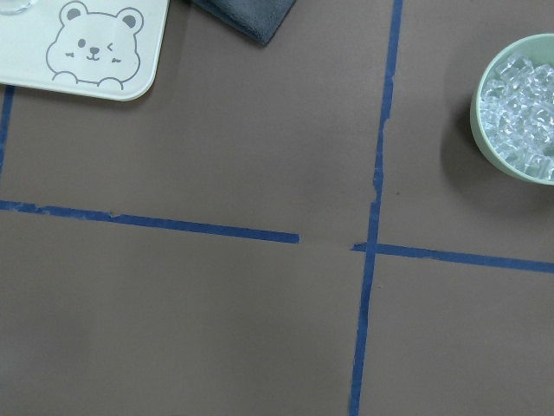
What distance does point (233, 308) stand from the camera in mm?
399

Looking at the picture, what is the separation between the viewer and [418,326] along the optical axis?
0.390m

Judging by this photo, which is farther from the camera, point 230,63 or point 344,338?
point 230,63

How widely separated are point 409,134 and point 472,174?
74 mm

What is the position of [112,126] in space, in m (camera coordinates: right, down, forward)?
(-0.172, -0.084, 0.418)

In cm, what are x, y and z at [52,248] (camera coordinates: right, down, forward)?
(-23.2, 4.3, 41.0)

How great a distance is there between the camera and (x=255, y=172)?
1.340 feet

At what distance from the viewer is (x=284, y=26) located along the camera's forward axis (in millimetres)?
419

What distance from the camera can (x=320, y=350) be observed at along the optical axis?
392 mm

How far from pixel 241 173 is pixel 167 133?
0.088m

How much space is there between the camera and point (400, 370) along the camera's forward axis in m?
0.388

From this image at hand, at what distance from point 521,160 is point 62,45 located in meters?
0.471

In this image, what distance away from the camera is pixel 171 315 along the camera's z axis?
15.77 inches

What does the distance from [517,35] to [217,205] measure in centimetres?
35.3

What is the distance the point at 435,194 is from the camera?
39.9cm

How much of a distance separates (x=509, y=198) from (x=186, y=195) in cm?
32.3

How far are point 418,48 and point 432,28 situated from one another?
2.6 cm

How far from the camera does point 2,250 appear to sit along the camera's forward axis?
1.352 ft

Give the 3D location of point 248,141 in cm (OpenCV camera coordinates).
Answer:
(-3.1, -6.7, 41.1)
